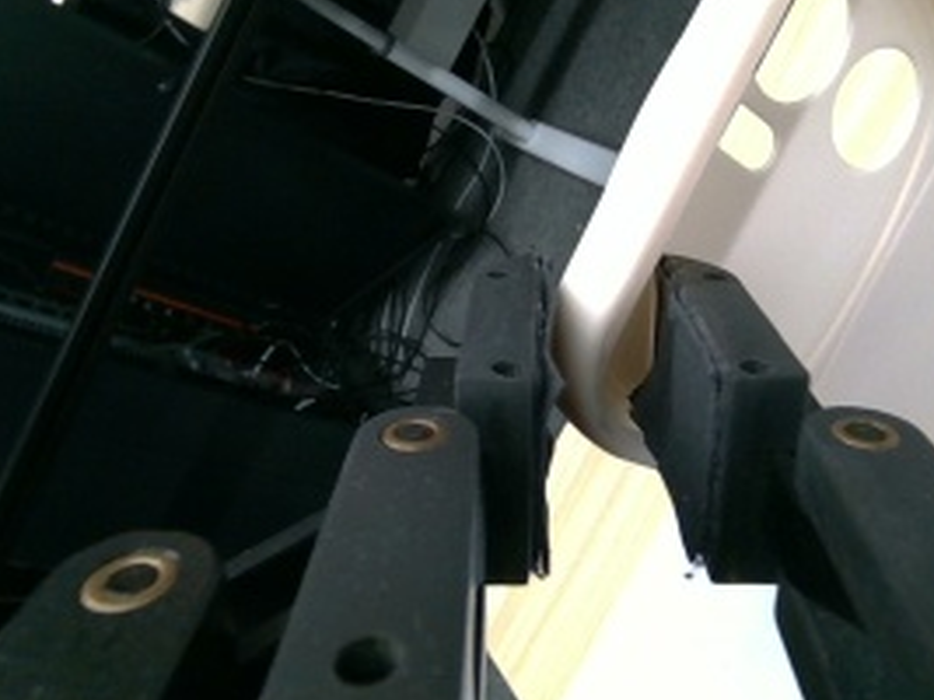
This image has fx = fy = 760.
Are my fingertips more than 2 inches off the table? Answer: Yes
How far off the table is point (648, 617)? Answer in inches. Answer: It's 0.0 inches up.
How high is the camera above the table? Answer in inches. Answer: The camera is at 9.1 inches.
